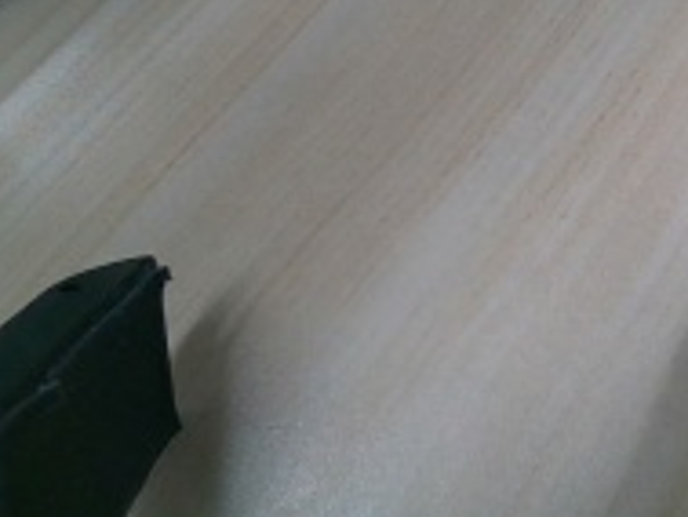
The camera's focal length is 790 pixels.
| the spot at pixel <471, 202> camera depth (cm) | 11.6 |
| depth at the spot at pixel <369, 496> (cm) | 9.8 |
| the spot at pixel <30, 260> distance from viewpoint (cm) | 11.7 |
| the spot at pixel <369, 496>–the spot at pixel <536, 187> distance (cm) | 5.1 |
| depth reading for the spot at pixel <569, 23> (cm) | 13.0 |
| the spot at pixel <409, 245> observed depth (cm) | 11.3 |
